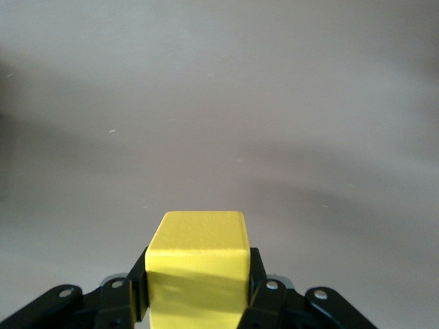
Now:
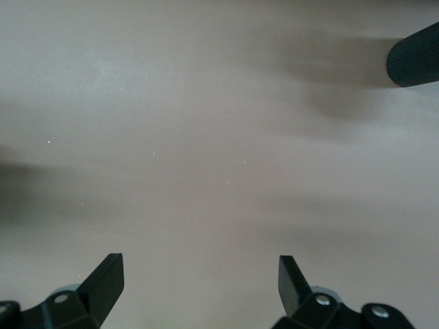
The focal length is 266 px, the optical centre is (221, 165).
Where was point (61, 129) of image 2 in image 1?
[126, 117]
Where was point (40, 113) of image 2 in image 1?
[101, 94]
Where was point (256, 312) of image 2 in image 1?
out of view
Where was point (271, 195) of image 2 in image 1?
[374, 225]
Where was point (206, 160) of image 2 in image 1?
[302, 175]
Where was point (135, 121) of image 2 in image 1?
[220, 117]
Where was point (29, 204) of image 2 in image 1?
[84, 199]
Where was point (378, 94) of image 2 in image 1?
out of view
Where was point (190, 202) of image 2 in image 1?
[272, 221]
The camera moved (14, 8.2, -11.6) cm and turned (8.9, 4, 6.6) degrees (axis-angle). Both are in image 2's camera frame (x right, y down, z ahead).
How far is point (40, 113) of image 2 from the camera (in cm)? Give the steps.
Same point in image 1: (101, 94)
Lens distortion: small
Corrected for the turn = (101, 94) rotated by (-8.9, -4, -6.6) degrees = (76, 150)
Shift in y = 150 - 113 = 37 px
Pixels from centre = 150 - 165 = -15 px
Depth = (focal length * move down - pixels from centre * move ahead) / shift = (266 * 8.2 - (-15) * (-11.6)) / 37 = (2181.2 - 174) / 37 = 2007.2 / 37 = 54.2 cm
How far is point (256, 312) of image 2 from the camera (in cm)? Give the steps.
Same point in image 1: out of view, so can't triangulate
Estimated depth ≈ 61.7 cm
